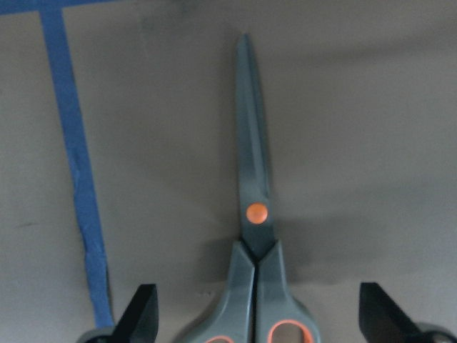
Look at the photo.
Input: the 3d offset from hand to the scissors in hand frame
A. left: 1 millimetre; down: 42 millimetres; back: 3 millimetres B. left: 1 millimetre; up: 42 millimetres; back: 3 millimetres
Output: B.
